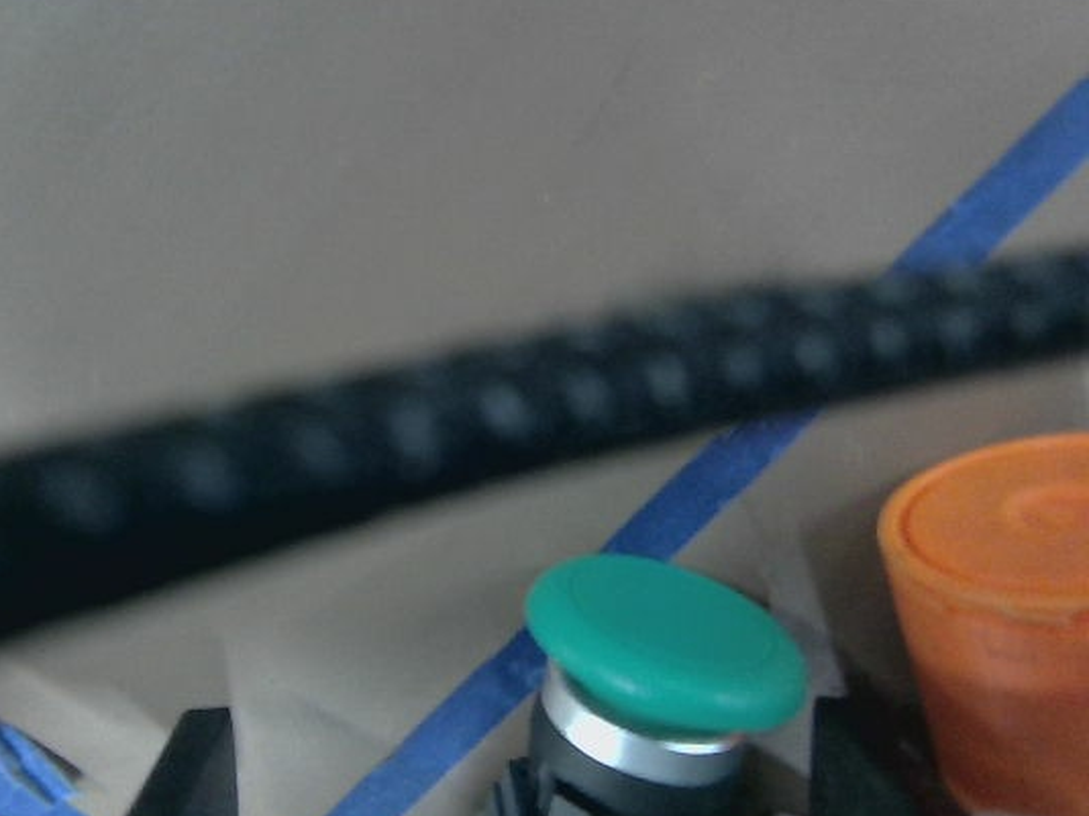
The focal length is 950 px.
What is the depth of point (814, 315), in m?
0.142
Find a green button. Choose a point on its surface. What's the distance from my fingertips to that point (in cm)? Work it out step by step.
Where the fingertips would meet: at (515, 724), depth ~ 16.0 cm
Green button: at (669, 651), depth ~ 12.3 cm
Forward = object depth - fingertip depth = 12.3 - 16.0 = -3.7 cm
Right of the fingertips ~ 1.7 cm
Down from the fingertips ~ -2.3 cm
Distance = sqrt(forward**2 + right**2 + down**2) = sqrt((-3.7)**2 + 1.7**2 + (-2.3)**2) = 4.7 cm
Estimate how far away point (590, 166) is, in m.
0.134
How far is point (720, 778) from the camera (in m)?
0.129
